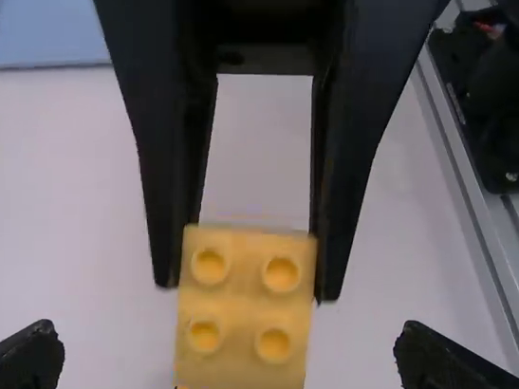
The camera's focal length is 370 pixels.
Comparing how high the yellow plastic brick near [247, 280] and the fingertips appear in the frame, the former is higher.
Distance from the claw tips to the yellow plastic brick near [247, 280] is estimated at 0.023 m.
